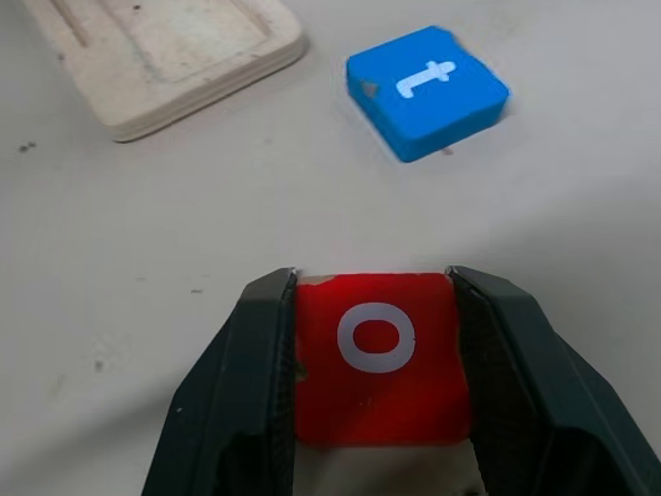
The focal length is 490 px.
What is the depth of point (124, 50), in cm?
13.3
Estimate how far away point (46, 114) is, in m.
0.124
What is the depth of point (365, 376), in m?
0.087
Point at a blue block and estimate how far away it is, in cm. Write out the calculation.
Position in the image: (424, 92)
Endpoints: (367, 116), (481, 63)
Apparent size = √((481 - 367)² + (116 - 63)²) = 126 px
Actual size ≈ 3.1 cm
Distance = focal length · actual size / apparent size = 490 · 3.1 / 126 = 12.1 cm
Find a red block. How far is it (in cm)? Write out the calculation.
Position in the image: (381, 382)
Endpoints: (383, 274), (383, 445)
Apparent size = 445 - 274 = 171 px
Actual size ≈ 3.1 cm
Distance = focal length · actual size / apparent size = 490 · 3.1 / 171 = 8.9 cm
